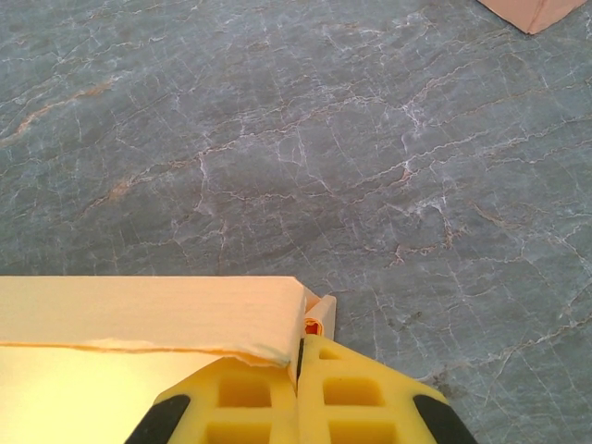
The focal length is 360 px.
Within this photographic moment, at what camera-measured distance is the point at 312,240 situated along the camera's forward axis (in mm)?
222

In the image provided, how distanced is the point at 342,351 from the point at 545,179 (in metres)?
0.202

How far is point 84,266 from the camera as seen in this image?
0.234m

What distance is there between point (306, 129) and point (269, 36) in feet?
0.317

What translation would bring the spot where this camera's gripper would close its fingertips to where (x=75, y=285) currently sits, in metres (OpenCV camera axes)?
(-0.062, -0.017, 0.006)

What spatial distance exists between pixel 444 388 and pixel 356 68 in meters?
0.217

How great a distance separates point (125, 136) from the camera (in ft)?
0.884

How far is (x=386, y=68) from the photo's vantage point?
0.861ft

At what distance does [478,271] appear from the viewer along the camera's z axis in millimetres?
203

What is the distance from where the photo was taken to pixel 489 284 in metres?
0.199

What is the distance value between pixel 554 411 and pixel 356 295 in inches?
4.29

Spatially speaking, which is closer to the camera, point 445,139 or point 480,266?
point 480,266

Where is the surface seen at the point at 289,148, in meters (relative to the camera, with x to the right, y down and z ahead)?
(-0.007, -0.048, 0.248)

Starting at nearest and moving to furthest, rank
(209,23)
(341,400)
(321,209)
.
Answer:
(341,400) < (321,209) < (209,23)

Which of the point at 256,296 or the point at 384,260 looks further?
the point at 384,260

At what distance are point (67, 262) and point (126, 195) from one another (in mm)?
57

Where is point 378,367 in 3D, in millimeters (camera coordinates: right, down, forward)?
(16, 30, 73)

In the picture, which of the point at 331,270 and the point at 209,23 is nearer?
the point at 331,270

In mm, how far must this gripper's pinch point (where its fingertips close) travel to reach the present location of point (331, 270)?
122

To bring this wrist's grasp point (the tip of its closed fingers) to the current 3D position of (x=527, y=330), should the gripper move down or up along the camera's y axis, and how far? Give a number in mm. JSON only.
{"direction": "down", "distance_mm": 24}

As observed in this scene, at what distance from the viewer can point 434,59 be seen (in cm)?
26.0

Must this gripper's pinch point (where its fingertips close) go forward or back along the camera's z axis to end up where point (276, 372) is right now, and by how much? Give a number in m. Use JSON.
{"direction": "back", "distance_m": 0.022}

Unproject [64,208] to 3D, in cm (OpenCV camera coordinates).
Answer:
(-16.6, -0.7, 25.3)

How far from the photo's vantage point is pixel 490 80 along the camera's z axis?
9.76 inches

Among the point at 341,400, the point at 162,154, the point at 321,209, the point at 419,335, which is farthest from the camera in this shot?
the point at 162,154

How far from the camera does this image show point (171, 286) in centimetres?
9.8

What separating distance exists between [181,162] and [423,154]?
0.540 feet
